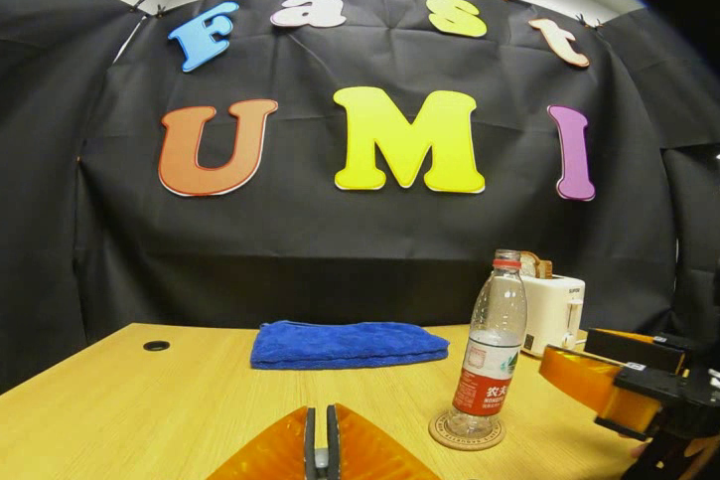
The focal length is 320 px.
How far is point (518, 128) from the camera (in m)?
0.574
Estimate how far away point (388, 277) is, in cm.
64.4
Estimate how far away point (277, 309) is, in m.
0.672
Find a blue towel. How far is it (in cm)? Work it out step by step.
Location: (297, 346)
Edges: (253, 345), (447, 345)
Apparent size = 447 - 253 = 194 px
Actual size ~ 32.0 cm
Distance = focal length * actual size / apparent size = 320 * 32.0 / 194 = 52.8 cm
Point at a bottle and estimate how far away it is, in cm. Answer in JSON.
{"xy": [500, 316], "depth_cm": 25.0}
